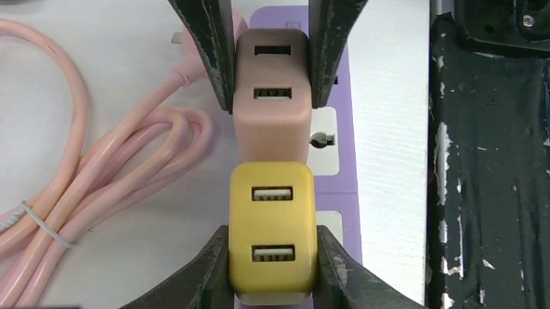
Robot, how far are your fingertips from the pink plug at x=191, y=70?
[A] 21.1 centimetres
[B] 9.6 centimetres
[B] 9.6 centimetres
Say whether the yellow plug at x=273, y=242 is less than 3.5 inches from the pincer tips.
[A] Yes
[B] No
[A] Yes
